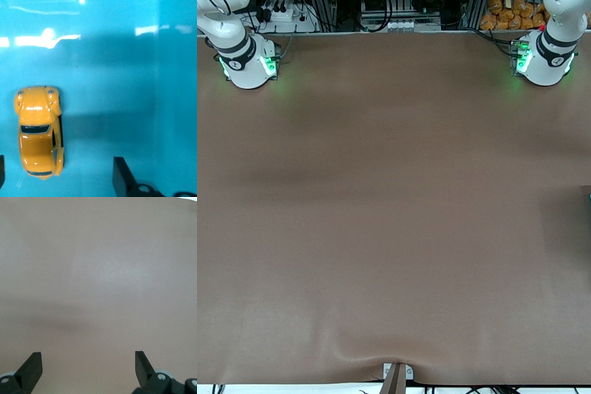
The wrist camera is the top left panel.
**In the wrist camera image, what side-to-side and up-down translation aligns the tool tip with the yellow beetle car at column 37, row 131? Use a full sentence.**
Lining the jaws up with the yellow beetle car at column 37, row 131 requires a translation of 0.024 m left and 0.022 m up.

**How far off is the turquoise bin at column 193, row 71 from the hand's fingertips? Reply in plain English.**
Distance from the fingertips to the turquoise bin at column 193, row 71: 0.135 m.

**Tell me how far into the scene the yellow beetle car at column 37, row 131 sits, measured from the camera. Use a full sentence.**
The yellow beetle car at column 37, row 131 is at a depth of 0.200 m.

